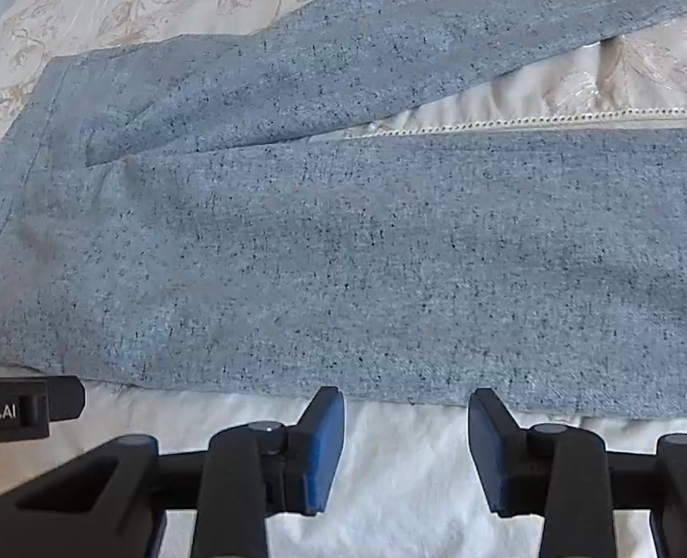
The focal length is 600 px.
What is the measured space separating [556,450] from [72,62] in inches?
24.28

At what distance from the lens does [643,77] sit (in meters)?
0.338

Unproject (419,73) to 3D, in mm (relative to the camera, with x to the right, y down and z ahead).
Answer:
(52, -144, 399)

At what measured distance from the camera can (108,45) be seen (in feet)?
1.905

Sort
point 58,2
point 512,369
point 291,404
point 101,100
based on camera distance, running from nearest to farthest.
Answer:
1. point 512,369
2. point 291,404
3. point 101,100
4. point 58,2

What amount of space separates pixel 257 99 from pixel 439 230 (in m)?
0.179

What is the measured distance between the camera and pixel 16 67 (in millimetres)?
648

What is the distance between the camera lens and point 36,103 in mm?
544

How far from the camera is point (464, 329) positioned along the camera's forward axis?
0.305 meters

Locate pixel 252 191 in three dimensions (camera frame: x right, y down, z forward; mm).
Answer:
(-60, -56, 383)

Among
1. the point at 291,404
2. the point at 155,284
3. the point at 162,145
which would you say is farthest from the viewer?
the point at 162,145

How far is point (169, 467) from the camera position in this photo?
0.089 meters

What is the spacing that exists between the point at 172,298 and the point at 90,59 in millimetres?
331

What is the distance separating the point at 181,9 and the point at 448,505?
52.9cm

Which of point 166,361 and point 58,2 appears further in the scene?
point 58,2

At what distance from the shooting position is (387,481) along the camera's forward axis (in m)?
0.288

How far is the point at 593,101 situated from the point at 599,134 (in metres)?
0.033

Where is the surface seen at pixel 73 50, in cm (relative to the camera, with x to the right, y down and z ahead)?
(-32.0, -26.0, 60.8)

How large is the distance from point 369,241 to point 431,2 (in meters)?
0.215

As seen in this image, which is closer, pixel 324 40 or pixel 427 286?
pixel 427 286

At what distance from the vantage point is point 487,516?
26.7cm

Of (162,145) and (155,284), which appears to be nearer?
(155,284)

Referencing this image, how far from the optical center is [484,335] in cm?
29.9
